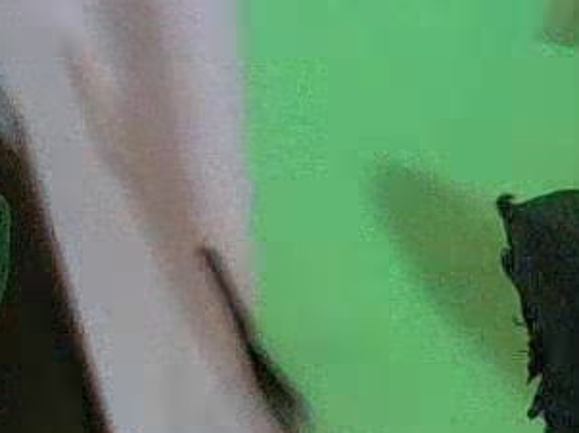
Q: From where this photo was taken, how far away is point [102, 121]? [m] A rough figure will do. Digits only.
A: 0.35
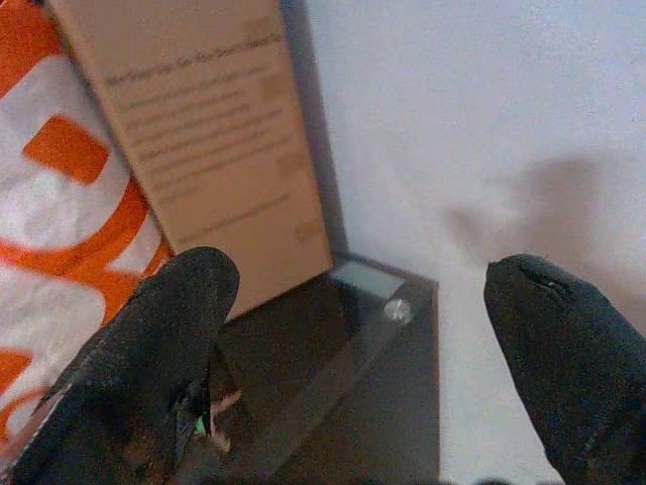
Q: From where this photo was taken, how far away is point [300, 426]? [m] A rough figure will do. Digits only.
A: 0.36
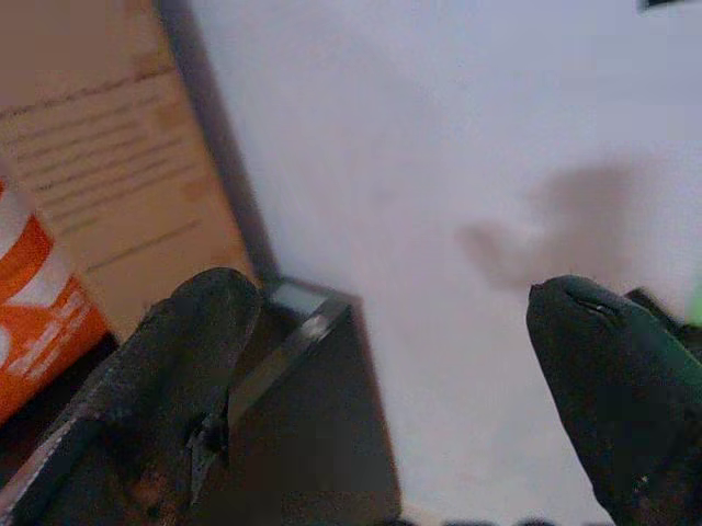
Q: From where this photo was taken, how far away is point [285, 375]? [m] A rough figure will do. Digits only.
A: 0.46
